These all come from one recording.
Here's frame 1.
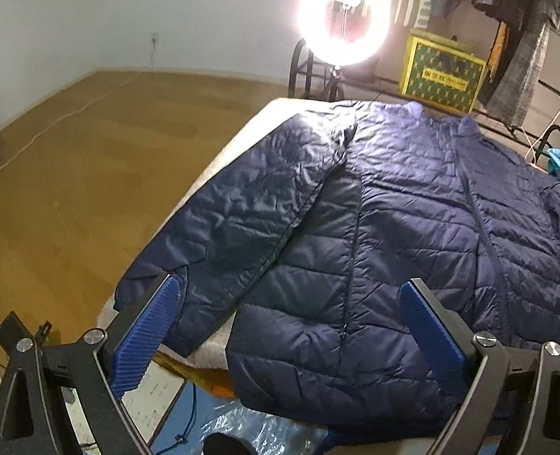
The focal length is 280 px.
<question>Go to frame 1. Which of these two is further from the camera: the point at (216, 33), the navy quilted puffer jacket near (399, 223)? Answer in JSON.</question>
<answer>{"result": "point at (216, 33)"}</answer>
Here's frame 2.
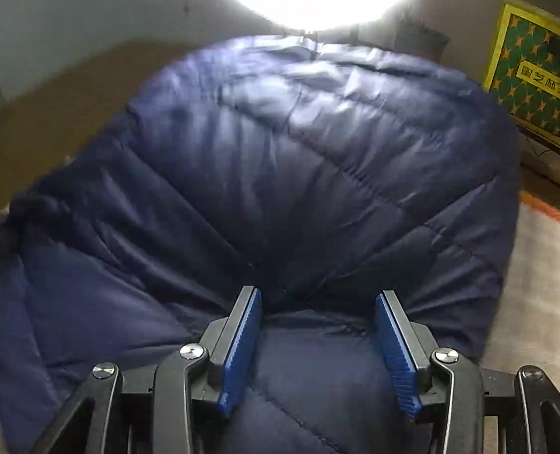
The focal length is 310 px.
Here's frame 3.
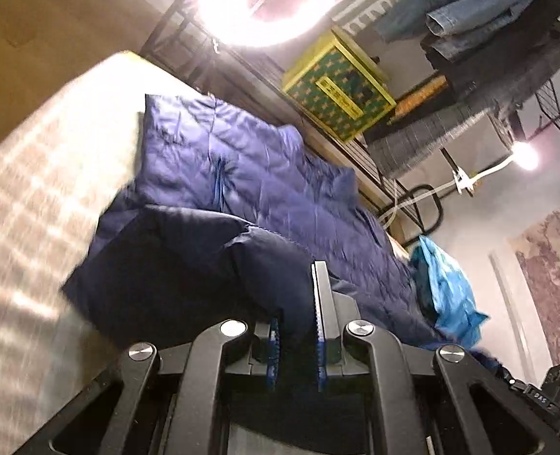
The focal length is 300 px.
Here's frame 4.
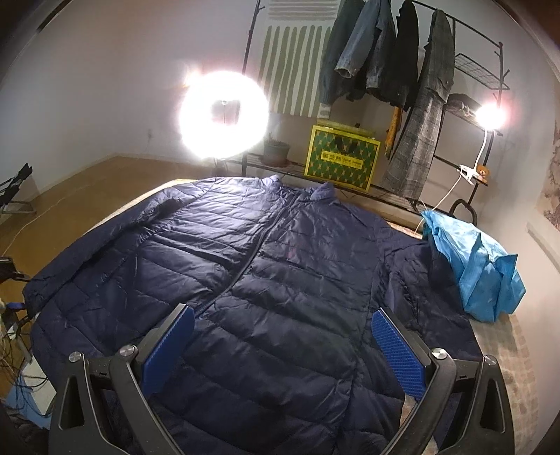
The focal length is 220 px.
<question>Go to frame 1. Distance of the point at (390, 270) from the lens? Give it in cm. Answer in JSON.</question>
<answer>{"result_cm": 31.8}</answer>
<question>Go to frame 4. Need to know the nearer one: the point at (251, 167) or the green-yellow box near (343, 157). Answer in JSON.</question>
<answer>{"result": "green-yellow box near (343, 157)"}</answer>
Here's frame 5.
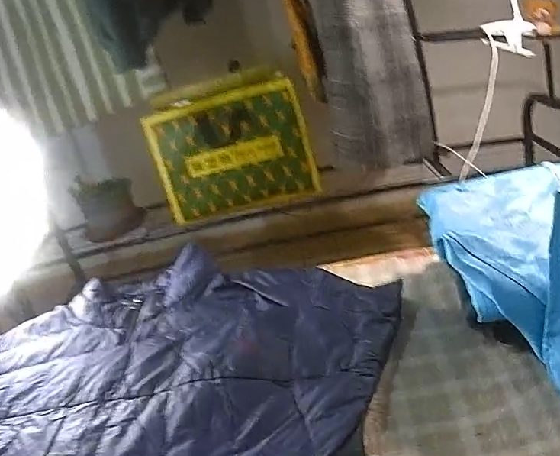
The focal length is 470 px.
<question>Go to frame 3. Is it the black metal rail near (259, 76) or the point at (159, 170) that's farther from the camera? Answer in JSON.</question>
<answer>{"result": "black metal rail near (259, 76)"}</answer>
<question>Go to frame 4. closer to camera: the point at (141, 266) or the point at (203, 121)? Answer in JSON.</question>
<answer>{"result": "point at (141, 266)"}</answer>
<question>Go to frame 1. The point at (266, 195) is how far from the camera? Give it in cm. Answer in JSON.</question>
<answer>{"result_cm": 39.4}</answer>
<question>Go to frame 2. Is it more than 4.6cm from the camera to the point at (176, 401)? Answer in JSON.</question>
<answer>{"result": true}</answer>
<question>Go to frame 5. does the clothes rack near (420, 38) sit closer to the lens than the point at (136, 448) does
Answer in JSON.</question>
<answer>{"result": false}</answer>
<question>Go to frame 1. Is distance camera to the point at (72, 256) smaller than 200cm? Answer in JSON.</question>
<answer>{"result": true}</answer>
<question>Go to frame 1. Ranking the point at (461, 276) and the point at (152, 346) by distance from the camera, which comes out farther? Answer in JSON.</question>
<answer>{"result": "point at (461, 276)"}</answer>
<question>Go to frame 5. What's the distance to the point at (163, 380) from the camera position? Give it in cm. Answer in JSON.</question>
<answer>{"result_cm": 42.6}</answer>
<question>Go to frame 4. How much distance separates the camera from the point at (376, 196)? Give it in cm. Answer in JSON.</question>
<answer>{"result_cm": 100.3}</answer>
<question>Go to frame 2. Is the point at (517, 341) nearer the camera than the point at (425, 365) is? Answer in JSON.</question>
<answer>{"result": false}</answer>
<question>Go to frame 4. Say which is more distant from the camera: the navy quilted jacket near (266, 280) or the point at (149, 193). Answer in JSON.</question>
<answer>{"result": "point at (149, 193)"}</answer>
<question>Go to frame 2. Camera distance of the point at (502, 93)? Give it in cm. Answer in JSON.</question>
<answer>{"result_cm": 49.9}</answer>
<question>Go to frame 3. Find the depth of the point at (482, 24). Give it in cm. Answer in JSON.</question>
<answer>{"result_cm": 57.2}</answer>
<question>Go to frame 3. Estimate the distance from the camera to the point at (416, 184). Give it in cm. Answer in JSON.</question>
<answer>{"result_cm": 164.3}</answer>
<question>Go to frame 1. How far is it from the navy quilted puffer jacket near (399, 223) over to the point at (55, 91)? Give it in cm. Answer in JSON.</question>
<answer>{"result_cm": 255.6}</answer>
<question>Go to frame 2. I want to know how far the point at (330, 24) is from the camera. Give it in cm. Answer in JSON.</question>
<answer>{"result_cm": 33.7}</answer>
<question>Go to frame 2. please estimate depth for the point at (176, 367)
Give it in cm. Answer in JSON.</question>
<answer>{"result_cm": 6.8}</answer>
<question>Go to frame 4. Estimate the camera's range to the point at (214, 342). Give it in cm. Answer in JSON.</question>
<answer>{"result_cm": 21.1}</answer>
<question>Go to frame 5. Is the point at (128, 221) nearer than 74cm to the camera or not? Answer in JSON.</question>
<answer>{"result": false}</answer>
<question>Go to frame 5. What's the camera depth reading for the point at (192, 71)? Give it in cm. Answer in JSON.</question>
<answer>{"result_cm": 112.3}</answer>
